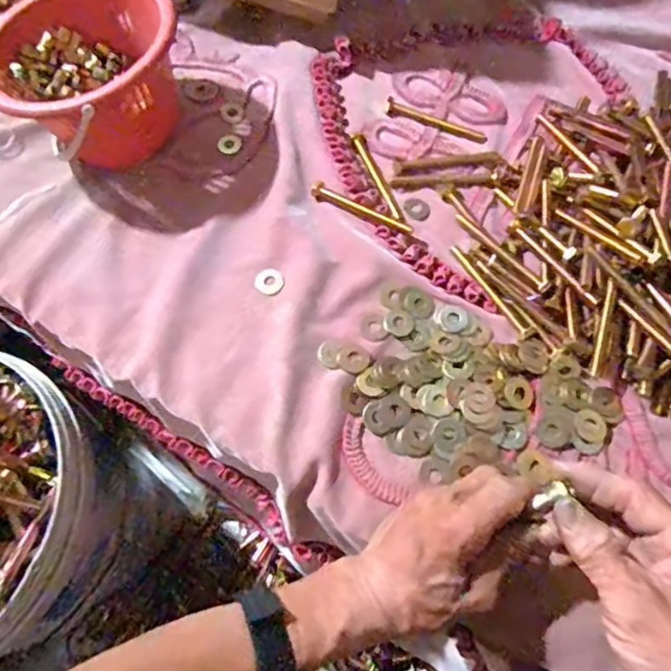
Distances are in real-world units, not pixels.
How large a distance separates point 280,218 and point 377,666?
518 mm

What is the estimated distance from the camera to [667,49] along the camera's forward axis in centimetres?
60.4

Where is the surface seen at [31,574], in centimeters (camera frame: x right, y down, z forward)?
(-27.0, 21.0, 53.4)

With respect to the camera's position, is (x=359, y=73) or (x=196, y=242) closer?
(x=196, y=242)

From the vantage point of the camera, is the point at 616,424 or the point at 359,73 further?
the point at 359,73

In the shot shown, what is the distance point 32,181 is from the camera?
55.2 centimetres

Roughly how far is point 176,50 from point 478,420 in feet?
1.630

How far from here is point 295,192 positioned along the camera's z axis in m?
0.542

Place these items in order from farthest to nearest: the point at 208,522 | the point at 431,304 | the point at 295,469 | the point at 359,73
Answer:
the point at 208,522
the point at 359,73
the point at 431,304
the point at 295,469

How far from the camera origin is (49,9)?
529 millimetres

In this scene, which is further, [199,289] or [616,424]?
[199,289]

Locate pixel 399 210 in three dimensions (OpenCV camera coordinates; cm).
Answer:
(6.0, -11.9, 53.5)

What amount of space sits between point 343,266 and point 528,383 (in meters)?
0.182

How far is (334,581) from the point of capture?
0.404m

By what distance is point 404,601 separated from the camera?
1.255 ft

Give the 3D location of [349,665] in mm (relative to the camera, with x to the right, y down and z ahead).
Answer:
(16, 369, 693)

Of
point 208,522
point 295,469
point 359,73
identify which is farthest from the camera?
point 208,522

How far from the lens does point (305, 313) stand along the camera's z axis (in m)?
0.492

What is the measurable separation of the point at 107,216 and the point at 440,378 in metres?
0.345

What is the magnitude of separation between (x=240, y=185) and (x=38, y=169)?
0.202 meters

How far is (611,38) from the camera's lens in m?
0.614

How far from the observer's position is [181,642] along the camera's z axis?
344 mm

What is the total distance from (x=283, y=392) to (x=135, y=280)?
17.6cm
